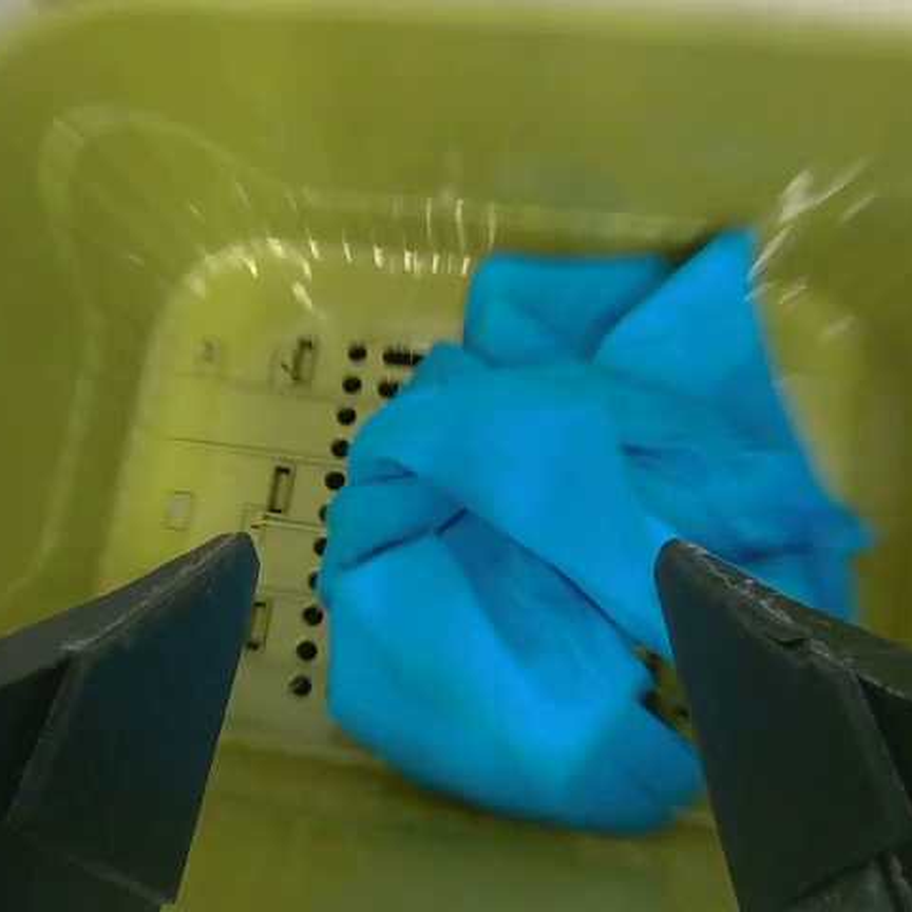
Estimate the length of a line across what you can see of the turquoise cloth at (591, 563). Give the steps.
Physical span ≈ 23.9 cm
Endpoints: (562, 258), (618, 829)
Span in the image = sqrt((618 - 562)^2 + (829 - 258)^2) = 574 px
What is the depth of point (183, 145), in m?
0.300
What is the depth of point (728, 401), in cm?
31.0
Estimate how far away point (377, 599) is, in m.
0.250
